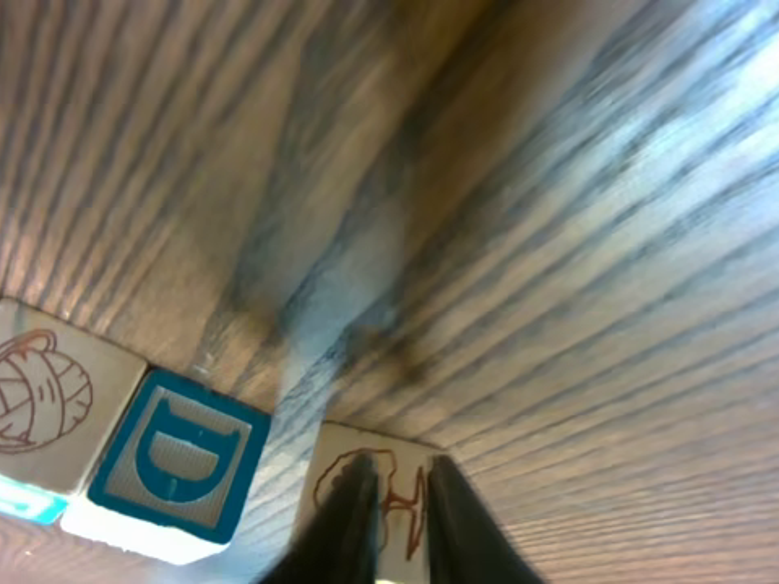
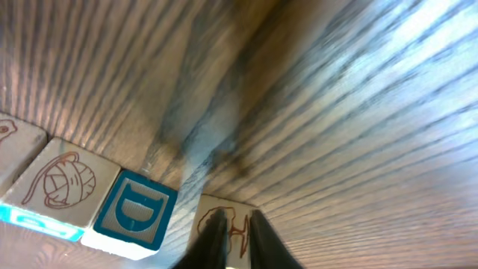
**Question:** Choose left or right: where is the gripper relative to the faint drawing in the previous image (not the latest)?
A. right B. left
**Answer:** A

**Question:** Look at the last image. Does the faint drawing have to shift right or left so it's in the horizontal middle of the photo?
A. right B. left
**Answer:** A

